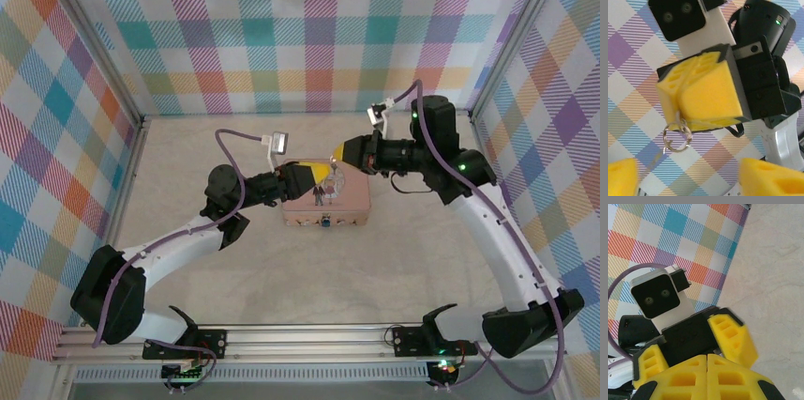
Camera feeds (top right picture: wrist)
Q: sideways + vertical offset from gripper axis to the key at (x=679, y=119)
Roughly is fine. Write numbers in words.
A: Zero centimetres to the left / two centimetres up.
